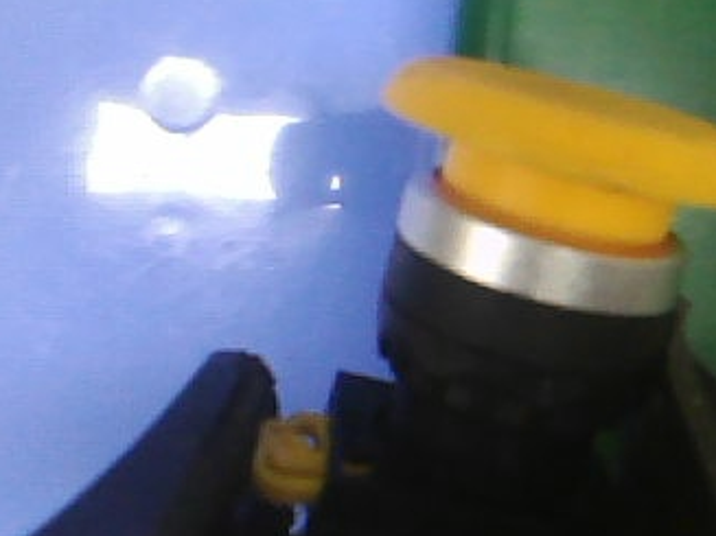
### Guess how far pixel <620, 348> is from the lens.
0.104m.

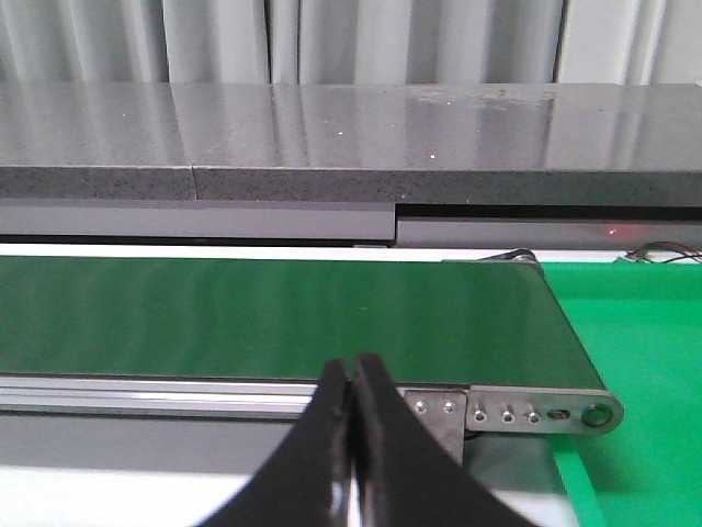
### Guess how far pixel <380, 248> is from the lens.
0.627m.

